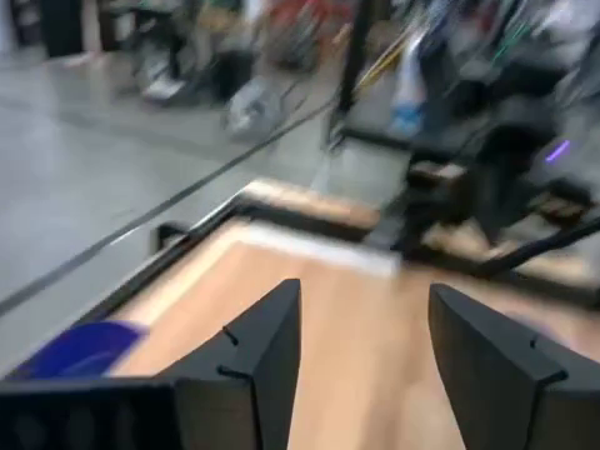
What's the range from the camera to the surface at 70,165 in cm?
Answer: 286.5 cm
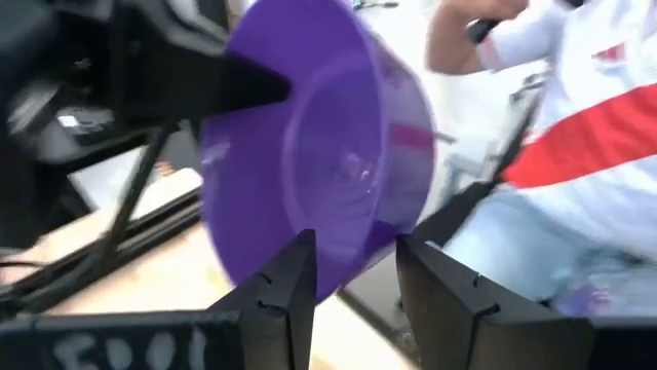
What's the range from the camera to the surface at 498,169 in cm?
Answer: 94.8 cm
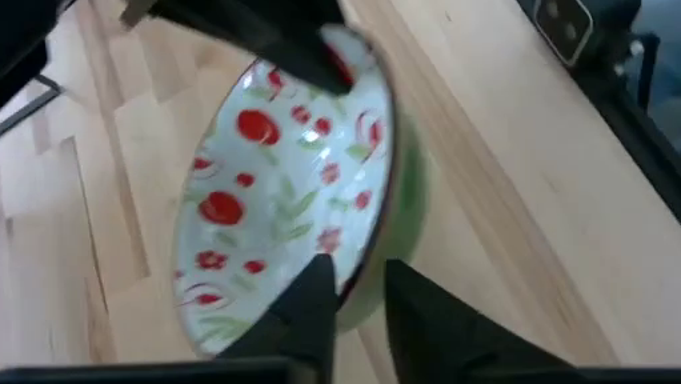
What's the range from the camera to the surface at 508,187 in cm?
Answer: 26.8 cm
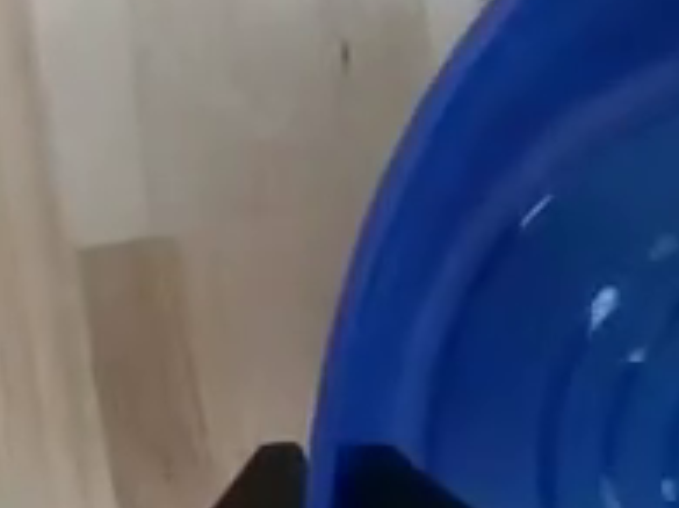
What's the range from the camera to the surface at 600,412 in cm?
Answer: 13.1 cm
